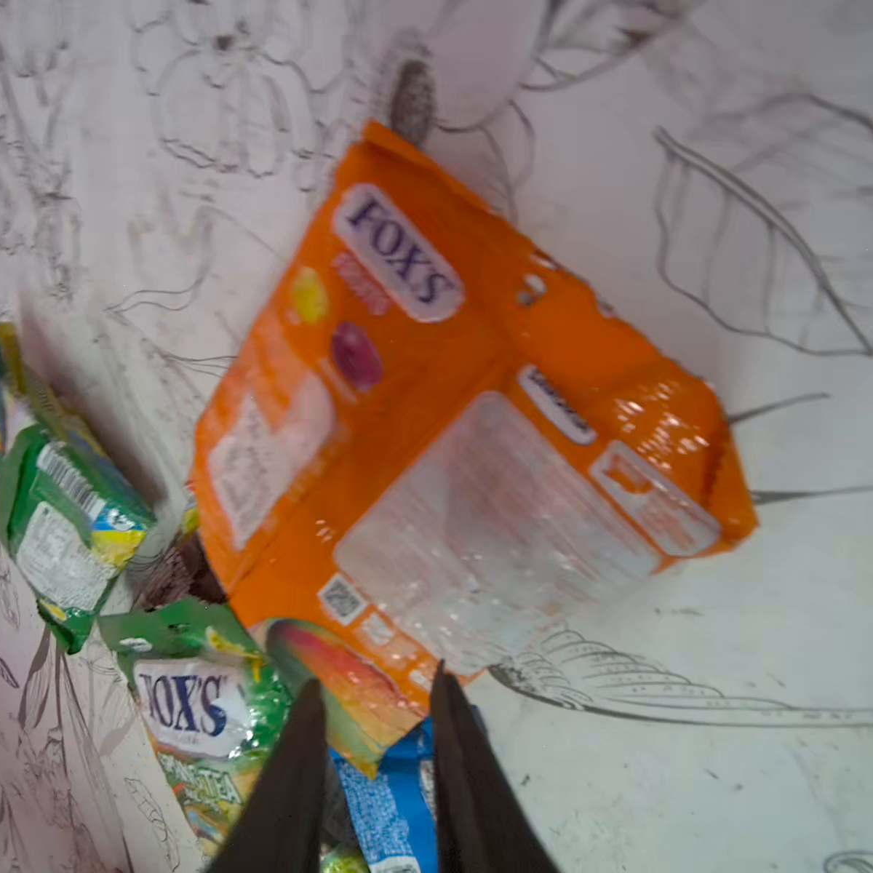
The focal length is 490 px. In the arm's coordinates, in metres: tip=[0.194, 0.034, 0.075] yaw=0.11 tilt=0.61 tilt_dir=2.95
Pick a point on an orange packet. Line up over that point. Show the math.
Orange packet: pixel (465, 459)
Where the gripper would land: (454, 598)
Error right in the picture ≈ -0.001 m
Error up in the picture ≈ 0.034 m
Picture right, in the arm's axes = (cos(yaw), sin(yaw)) = (cos(0.11), sin(0.11)) = (0.994, 0.110)
Picture up, in the arm's axes = (-sin(yaw), cos(yaw)) = (-0.110, 0.994)
Move = error right × picture right + error up × picture up = -0.001 × (0.994, 0.110) + 0.034 × (-0.110, 0.994) = (-0.005, 0.034) m
Target = tip + move = (0.194, 0.034) + (-0.005, 0.034) = (0.189, 0.068) m
Distance to move = √((-0.005)² + 0.034²) = 0.034 m
Already lined up (within 0.02 m)? 0.034 ≥ 0.02, so no
